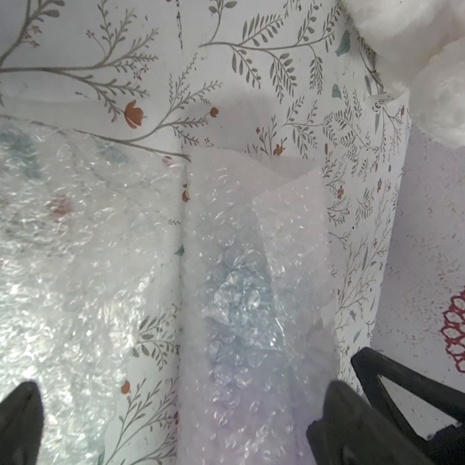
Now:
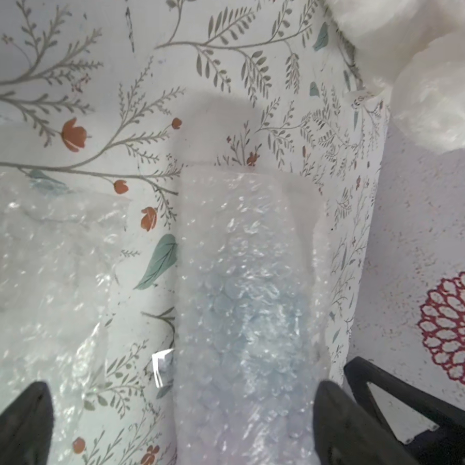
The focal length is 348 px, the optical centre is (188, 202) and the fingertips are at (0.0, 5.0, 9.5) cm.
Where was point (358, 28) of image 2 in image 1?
[377, 34]
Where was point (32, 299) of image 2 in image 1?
[101, 242]
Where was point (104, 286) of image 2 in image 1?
[151, 244]
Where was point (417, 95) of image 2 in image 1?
[432, 93]
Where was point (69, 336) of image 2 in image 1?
[129, 274]
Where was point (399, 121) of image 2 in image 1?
[417, 118]
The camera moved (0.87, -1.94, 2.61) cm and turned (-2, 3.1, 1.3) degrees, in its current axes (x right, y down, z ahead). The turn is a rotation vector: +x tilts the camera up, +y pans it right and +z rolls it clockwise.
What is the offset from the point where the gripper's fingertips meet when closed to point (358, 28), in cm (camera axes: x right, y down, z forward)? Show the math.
In image 1: (377, 34)
Lens distortion: small
Without the rotation = (377, 34) rotated by (2, -3.1, -1.3) degrees = (352, 20)
Disparity in y = 20 - 28 = -8 px, too small to triangulate
Depth ≈ 24.6 cm
Right of the camera ≈ 12.1 cm
Down from the camera ≈ -11.6 cm
Offset = (right, down, depth) - fingertips = (12.1, -11.6, 24.6) - (0.0, 5.0, 9.5) = (12.1, -16.6, 15.1) cm
Between the fingers? no
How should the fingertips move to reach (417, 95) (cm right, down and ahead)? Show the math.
In image 1: (432, 93)
Lens distortion: small, but non-square pixels can throw off triangulation
Depth ≈ 22.8 cm
Right of the camera ≈ 15.2 cm
Down from the camera ≈ -6.6 cm
Offset = (right, down, depth) - fingertips = (15.2, -6.6, 22.8) - (0.0, 5.0, 9.5) = (15.2, -11.6, 13.3) cm
Between the fingers? no
